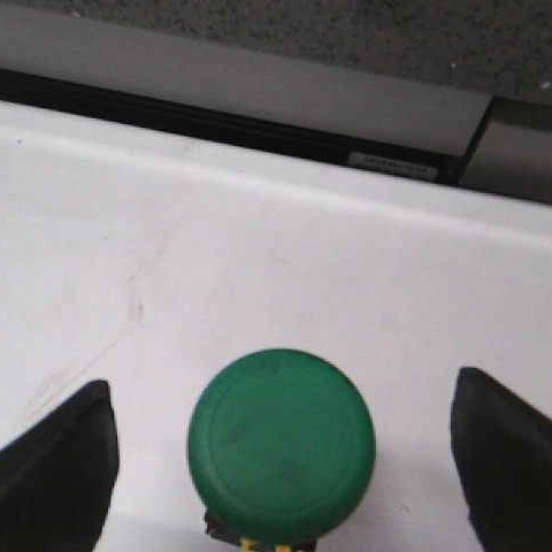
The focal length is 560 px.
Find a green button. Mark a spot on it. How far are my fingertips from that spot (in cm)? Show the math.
Where the fingertips would meet: at (293, 418), depth: about 11.7 cm
Green button: at (281, 439), depth: about 11.4 cm
Ahead = object depth - fingertip depth = 11.4 - 11.7 = -0.3 cm
Right of the fingertips: about -0.3 cm
Down from the fingertips: about 0.4 cm
Straight-line distance = sqrt(ahead^2 + right^2 + down^2) = sqrt((-0.3)^2 + (-0.3)^2 + 0.4^2) = 0.6 cm
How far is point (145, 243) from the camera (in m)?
0.227
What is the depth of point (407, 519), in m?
0.178
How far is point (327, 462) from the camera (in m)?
0.112
